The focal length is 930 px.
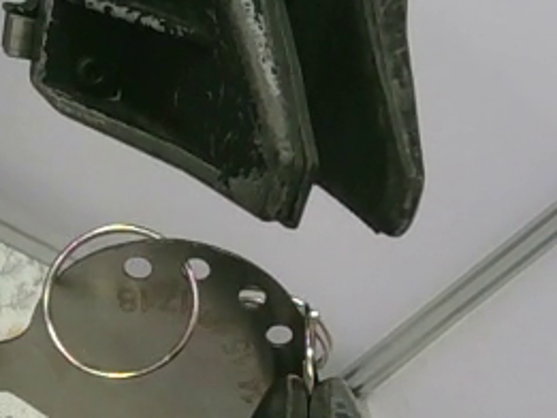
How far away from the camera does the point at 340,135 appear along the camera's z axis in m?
0.18

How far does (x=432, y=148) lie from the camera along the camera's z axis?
0.98 meters

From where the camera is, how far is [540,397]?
978 mm

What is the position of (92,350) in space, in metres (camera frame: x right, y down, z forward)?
(-0.031, 0.024, 0.155)

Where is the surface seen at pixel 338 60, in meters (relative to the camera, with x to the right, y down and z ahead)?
(0.012, -0.029, 0.182)

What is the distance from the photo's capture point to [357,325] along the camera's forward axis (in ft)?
3.71

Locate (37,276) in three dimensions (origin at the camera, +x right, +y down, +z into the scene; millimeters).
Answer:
(-217, 62, 841)

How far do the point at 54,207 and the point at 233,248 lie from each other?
0.646 feet

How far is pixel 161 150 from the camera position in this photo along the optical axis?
18.6 centimetres

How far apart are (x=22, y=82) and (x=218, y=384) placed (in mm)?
754

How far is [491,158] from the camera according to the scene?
3.295 feet

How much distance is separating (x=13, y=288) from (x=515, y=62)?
0.53m

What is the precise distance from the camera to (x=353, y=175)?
175 mm

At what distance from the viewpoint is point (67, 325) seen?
15.6 centimetres

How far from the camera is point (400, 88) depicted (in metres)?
0.17
